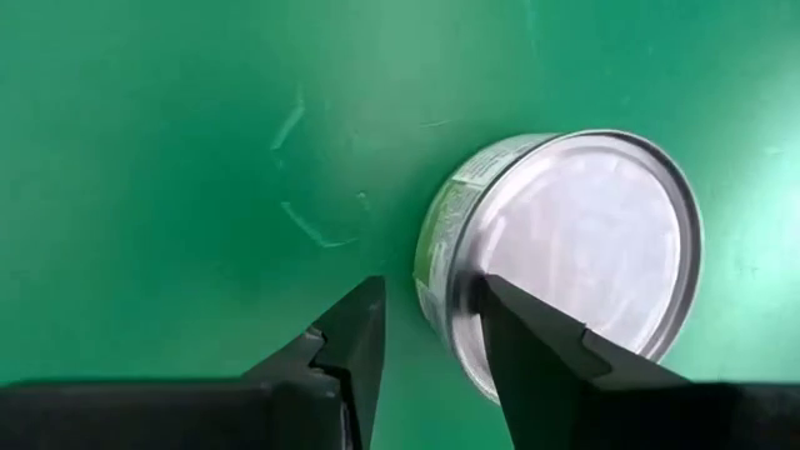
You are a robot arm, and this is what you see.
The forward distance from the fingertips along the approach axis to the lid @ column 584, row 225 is 1.1 cm.
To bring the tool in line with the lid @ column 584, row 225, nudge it right.
